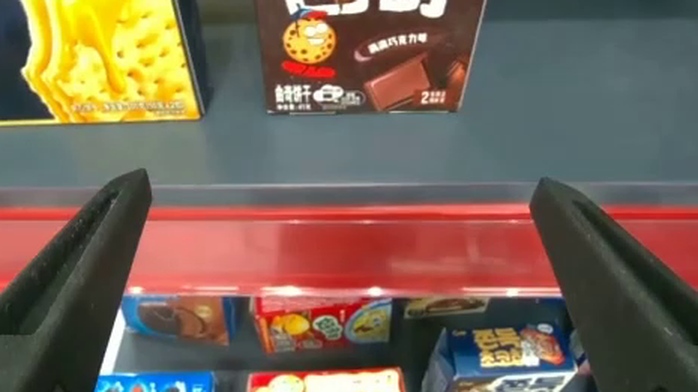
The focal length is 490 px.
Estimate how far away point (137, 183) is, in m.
0.119
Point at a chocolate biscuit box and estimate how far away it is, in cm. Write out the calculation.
Position in the image: (370, 26)
Edges: (258, 28), (479, 28)
Span in the image = 479 - 258 = 221 px
Actual span ≈ 8.5 cm
Distance from the camera = focal length · actual span / span in the image = 490 · 8.5 / 221 = 18.8 cm
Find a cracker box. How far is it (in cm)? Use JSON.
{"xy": [47, 33], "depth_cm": 19.3}
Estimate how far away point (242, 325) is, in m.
0.550
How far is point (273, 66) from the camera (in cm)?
19.7
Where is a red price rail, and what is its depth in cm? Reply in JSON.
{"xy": [332, 250], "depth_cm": 19.1}
